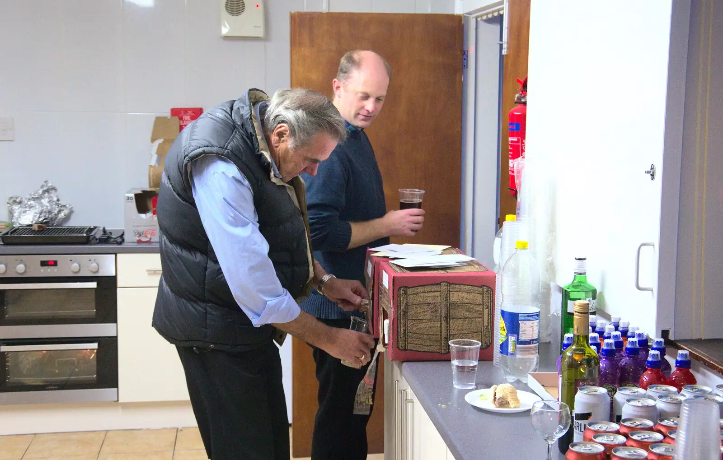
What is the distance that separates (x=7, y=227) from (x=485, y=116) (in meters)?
2.44

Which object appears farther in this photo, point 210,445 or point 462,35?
point 462,35

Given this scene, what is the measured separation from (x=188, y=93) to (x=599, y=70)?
2.57m

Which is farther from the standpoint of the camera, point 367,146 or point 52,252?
point 52,252

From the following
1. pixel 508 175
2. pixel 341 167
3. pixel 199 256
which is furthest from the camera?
pixel 508 175

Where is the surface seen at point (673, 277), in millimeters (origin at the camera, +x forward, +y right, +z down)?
(1343, 611, 93)

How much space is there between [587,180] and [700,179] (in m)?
0.34

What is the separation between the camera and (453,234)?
10.8ft

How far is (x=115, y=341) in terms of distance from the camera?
3256 millimetres

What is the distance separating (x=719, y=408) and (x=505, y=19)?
2142 millimetres

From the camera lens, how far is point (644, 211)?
1374 mm

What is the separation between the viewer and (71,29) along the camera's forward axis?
356cm

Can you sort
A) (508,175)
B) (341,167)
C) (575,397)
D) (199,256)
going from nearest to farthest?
(575,397) → (199,256) → (341,167) → (508,175)

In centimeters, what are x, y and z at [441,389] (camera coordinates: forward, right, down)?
(151, 18, 35)

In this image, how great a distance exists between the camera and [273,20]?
366 centimetres

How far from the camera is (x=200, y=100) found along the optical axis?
12.1 ft

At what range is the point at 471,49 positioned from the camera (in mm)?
3193

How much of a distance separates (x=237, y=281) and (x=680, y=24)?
1059 mm

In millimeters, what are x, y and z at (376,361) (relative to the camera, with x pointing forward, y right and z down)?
(1889, 40, 362)

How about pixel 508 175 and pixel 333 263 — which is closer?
pixel 333 263

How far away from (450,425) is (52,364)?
2.55 m

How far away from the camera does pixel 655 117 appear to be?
1.33 m

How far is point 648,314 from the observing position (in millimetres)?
1379
